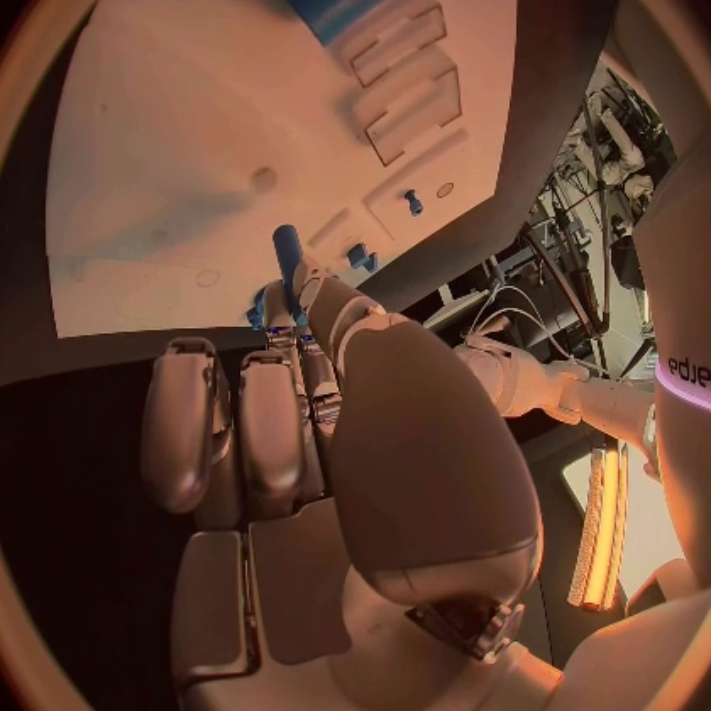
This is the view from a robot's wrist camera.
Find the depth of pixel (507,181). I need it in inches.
It's 10.2 inches away.
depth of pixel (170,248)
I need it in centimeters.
Maybe 13.6 centimeters.
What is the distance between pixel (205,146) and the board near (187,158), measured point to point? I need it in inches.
Around 0.5 inches, point to point.
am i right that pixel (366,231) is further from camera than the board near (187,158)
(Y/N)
Y
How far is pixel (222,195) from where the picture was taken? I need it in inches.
The camera is 5.1 inches from pixel (222,195).
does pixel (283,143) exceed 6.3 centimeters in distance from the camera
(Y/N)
Y
